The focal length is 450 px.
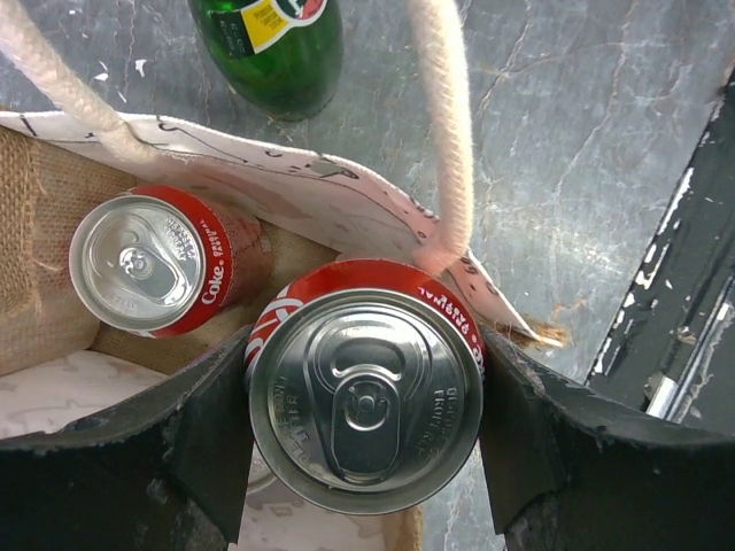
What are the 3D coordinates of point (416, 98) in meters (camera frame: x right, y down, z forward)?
(0.027, -0.113, 0.287)

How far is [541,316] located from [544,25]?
0.189 m

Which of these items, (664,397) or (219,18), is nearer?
(219,18)

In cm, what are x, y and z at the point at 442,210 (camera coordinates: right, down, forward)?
(1.9, -1.8, 12.7)

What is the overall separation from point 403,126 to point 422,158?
0.078 ft

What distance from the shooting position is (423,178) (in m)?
0.291

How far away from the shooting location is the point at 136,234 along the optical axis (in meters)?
0.172

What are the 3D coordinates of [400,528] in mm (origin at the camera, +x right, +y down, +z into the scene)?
(10, 101, 177)

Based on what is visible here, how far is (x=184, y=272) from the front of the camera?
175 mm

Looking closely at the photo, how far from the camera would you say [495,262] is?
296mm

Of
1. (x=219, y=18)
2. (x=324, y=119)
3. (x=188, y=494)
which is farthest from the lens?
(x=324, y=119)

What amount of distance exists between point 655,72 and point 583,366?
20.0 cm

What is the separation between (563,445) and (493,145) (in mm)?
250

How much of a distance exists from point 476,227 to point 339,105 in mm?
118

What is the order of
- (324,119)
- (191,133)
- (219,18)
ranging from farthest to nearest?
(324,119)
(219,18)
(191,133)

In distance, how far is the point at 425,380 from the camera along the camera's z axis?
107mm

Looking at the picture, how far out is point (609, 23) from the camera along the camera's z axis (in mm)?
287

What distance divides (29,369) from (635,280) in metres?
0.355

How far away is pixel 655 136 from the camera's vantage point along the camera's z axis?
0.293m

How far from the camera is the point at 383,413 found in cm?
10.4

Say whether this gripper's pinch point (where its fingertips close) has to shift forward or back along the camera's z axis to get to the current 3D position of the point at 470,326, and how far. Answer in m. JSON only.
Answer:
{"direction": "back", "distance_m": 0.031}

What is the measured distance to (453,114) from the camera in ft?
0.348

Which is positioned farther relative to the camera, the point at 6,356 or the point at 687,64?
the point at 687,64

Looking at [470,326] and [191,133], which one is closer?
[470,326]

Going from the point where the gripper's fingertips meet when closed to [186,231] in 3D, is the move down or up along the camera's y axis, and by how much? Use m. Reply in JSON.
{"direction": "up", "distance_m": 0.036}

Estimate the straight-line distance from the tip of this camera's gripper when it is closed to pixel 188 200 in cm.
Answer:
9.3

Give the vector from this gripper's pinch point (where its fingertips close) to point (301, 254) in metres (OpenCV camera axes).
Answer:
(-0.045, -0.032, 0.139)
